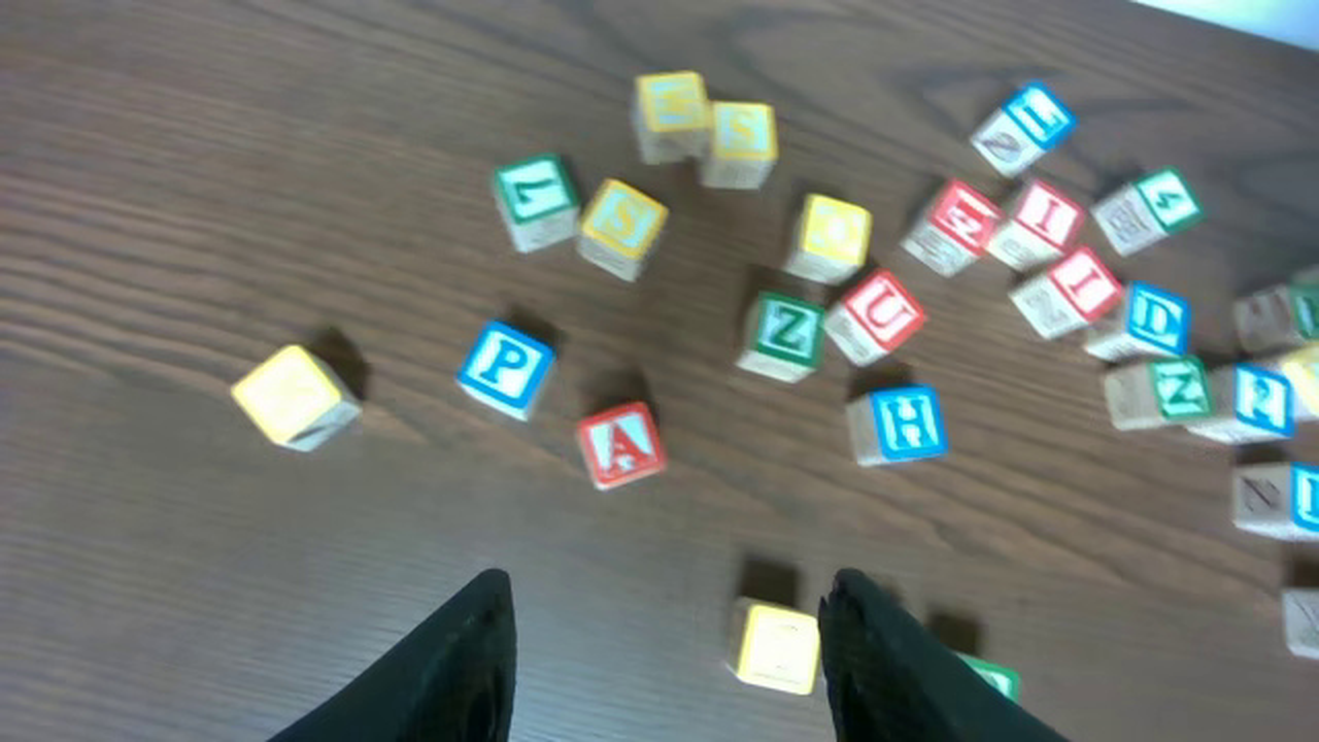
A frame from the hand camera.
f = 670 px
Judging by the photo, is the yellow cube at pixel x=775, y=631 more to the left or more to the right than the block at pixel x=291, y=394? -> right
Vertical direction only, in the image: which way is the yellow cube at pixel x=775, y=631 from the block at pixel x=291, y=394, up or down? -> down
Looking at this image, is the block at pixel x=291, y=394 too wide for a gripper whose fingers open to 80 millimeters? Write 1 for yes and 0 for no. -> 0
